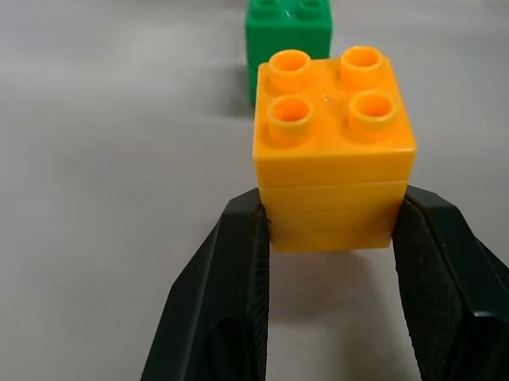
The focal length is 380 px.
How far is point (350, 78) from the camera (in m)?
0.09
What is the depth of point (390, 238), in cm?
9.6
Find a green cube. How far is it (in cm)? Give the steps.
Location: (287, 15)
Opposite edges: (247, 40), (329, 40)
Apparent size = 329 - 247 = 82 px
Real size ~ 3.0 cm
Distance = focal length * real size / apparent size = 380 * 3.0 / 82 = 13.9 cm
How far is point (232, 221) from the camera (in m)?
0.08
